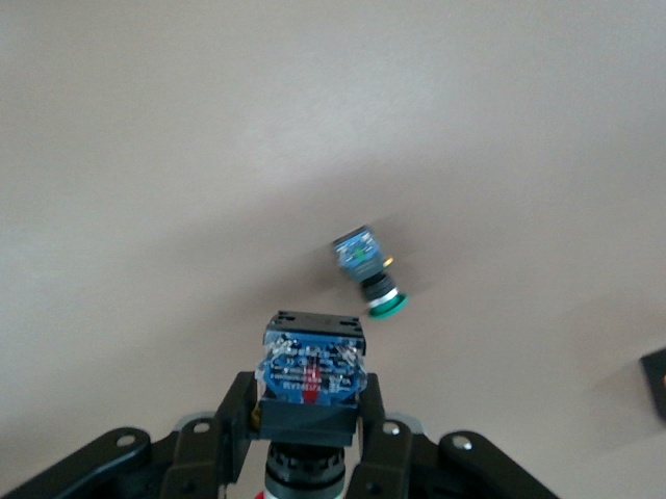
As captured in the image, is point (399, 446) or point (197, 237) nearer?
point (399, 446)

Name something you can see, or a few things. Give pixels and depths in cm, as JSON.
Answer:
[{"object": "green button", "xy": [367, 270], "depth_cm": 34.1}]

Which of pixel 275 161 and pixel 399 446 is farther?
pixel 275 161

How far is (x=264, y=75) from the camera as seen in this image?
1.095ft

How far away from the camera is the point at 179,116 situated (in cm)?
33.9

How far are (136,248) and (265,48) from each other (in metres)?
0.208

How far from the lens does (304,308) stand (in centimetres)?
37.8

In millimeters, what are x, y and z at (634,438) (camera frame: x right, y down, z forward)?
(310, 195, 415)

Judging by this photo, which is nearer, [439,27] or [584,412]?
[439,27]

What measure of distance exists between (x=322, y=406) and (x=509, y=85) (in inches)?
12.63

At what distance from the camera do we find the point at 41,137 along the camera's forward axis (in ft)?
1.117

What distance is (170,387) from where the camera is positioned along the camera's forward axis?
0.392 meters

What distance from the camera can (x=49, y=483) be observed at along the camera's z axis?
0.308 ft

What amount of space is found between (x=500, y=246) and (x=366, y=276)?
0.130m

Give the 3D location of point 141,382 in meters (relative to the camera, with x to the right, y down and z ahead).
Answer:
(-0.190, 0.128, 0.390)

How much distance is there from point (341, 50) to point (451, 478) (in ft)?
1.054

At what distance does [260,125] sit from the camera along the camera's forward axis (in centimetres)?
34.2

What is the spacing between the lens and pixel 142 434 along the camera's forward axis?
11.1cm
